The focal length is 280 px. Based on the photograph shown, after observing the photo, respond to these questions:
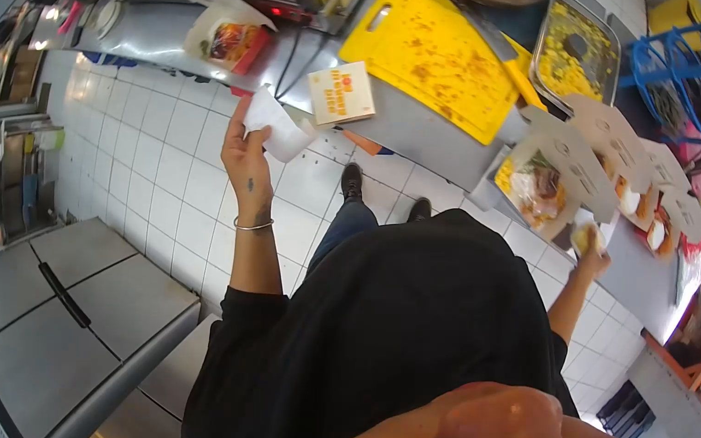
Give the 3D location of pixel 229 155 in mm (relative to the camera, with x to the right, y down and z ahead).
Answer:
(-156, -83, 334)

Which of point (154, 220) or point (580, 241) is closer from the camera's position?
point (580, 241)

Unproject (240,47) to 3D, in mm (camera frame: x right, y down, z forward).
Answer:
(-235, -369, 490)

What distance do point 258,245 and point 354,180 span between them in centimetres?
104.4

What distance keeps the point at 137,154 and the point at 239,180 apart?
2029 millimetres

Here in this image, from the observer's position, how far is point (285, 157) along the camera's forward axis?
15.09 inches

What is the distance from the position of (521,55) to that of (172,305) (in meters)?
2.013

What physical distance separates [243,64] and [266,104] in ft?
0.990

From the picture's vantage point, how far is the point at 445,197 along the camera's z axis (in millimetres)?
1360

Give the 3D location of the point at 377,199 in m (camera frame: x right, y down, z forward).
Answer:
(0.137, -0.099, 1.422)

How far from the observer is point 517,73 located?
429mm

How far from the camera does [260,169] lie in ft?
1.079

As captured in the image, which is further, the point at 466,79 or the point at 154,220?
the point at 154,220

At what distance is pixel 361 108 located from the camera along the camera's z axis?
48.4cm

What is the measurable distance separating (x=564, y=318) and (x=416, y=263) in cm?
37.1

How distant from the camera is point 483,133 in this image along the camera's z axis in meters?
0.491

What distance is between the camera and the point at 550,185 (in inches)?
17.54

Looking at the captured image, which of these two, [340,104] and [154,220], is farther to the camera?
[154,220]

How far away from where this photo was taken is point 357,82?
1.551ft

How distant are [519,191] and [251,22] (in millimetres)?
656

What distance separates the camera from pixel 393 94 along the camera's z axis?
510mm
